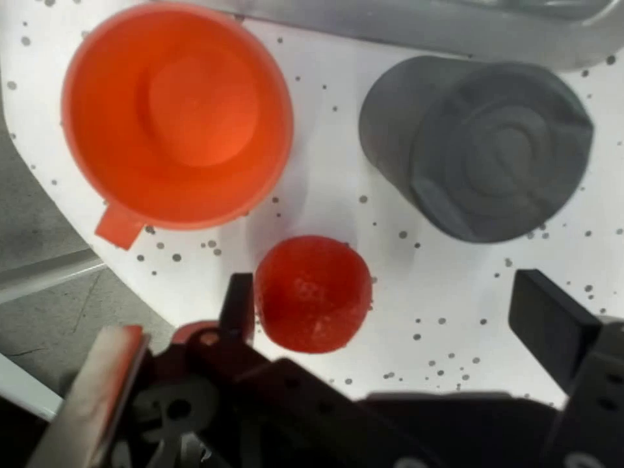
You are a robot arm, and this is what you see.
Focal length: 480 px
Question: what is distance of the orange cup at [179, 117] to the camera
In m, please. Answer in JSON.
Answer: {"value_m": 0.156}

Question: The speckled white countertop at [441, 344] is how far from the grey cup at [500, 156]? In m, please. Answer in JSON.
Answer: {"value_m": 0.120}

Question: Compare the depth of the speckled white countertop at [441, 344] and the grey cup at [500, 156]. Which is farther? Answer in JSON.
Answer: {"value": "speckled white countertop"}

Question: Work out whether the spot at pixel [595, 284] or the red ball at [314, 294] is the more distant one. Answer in JSON.
Answer: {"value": "spot at pixel [595, 284]"}

Question: Find the distance between the spot at pixel [191, 387] and the camera. In m, please. Answer in JSON.
Answer: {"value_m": 0.099}

Question: As seen in the photo, which lies farther from the camera: the spot at pixel [147, 138] or the spot at pixel [118, 58]? Answer in JSON.
Answer: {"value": "spot at pixel [147, 138]"}

Question: How far from the camera would you say the spot at pixel [119, 261] is? In m, please. Answer in JSON.
Answer: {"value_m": 0.181}

